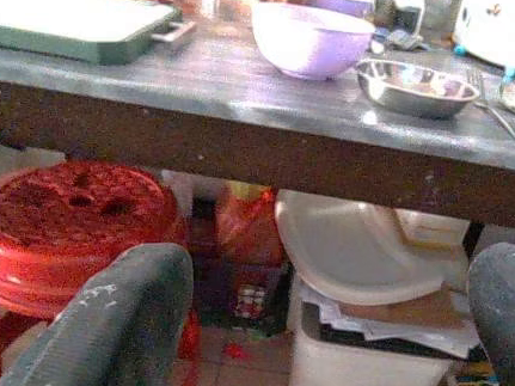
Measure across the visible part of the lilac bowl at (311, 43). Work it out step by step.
Real size ≈ 11.8 cm
Opposite edges: (255, 35), (364, 51)
Size in pixels = √((364 - 255)² + (51 - 35)²) = 110 px
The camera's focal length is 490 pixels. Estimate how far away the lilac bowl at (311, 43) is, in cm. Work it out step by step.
Distance from the camera = focal length · real size / size in pixels = 490 · 11.8 / 110 = 52.6 cm
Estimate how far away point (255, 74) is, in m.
0.519
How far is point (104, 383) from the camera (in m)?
0.061
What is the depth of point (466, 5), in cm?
82.2
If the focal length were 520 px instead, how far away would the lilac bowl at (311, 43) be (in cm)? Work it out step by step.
Distance from the camera = focal length · real size / size in pixels = 520 · 11.8 / 110 = 55.8 cm
